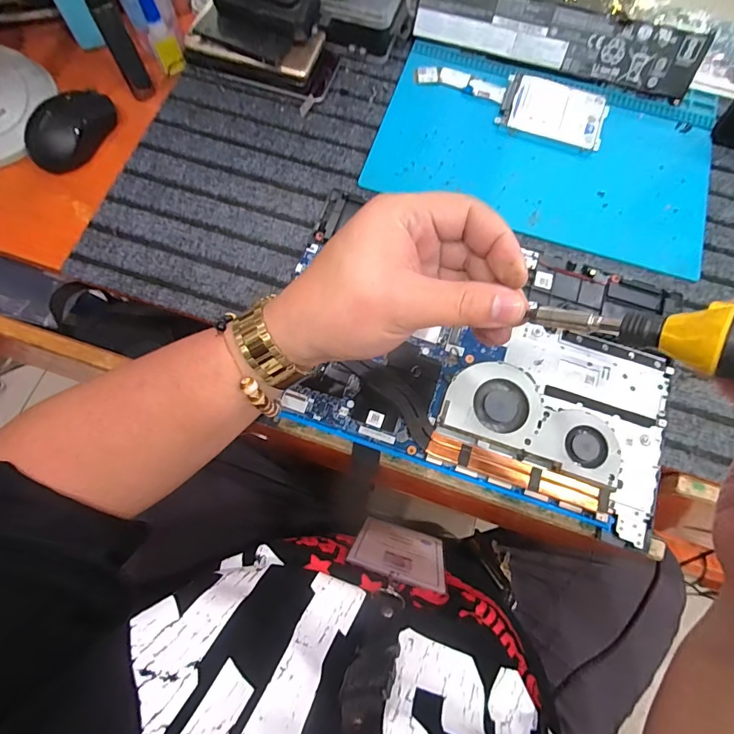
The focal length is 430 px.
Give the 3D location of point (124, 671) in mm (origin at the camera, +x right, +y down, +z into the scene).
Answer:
(-125, 157, 214)

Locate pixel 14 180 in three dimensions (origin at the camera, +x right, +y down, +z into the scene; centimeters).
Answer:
(-36.0, -19.0, 43.4)

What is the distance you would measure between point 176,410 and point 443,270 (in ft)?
0.597

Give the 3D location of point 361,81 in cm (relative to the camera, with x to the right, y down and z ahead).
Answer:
(-0.7, -32.7, 49.5)

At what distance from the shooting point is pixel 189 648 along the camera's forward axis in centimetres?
23.6

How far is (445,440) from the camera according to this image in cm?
35.0

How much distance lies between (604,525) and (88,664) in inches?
14.11

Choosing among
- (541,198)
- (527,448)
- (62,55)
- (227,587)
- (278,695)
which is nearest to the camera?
(278,695)

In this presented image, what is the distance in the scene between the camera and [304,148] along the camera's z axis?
46.0 cm

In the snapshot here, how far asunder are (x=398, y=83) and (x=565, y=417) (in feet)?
1.340

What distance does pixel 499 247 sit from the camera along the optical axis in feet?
0.730

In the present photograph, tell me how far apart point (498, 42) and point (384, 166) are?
204 millimetres

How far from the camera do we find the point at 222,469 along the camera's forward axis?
0.552m

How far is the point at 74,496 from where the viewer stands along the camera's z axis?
260 mm

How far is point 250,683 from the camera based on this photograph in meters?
0.233

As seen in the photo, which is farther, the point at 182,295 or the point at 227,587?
the point at 182,295

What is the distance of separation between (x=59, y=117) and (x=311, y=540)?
487mm

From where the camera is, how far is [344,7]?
46.1cm

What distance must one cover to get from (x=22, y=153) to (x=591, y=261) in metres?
0.598

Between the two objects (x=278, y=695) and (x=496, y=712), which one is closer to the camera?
(x=278, y=695)

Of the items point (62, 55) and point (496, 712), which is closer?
point (496, 712)

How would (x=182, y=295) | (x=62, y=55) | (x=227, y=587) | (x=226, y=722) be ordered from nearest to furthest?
(x=226, y=722), (x=227, y=587), (x=182, y=295), (x=62, y=55)

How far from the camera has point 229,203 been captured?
434 millimetres
